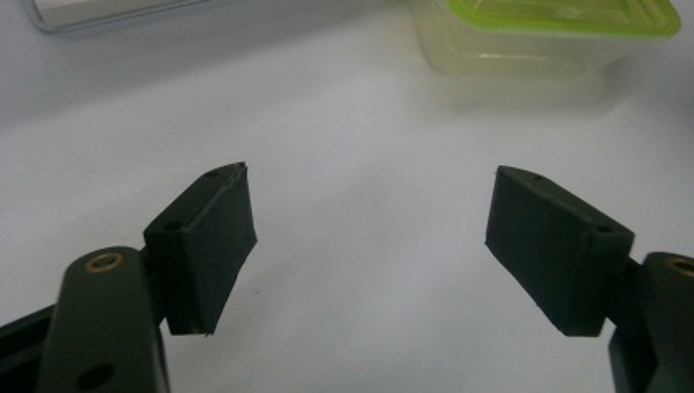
- the container @ (540, 31) depth from viewpoint (mm): 195
- the surface at (606, 261) depth estimate (mm): 73
- camera-to-surface at (215, 28) distance (mm): 195
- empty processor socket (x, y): no empty processor socket in this image
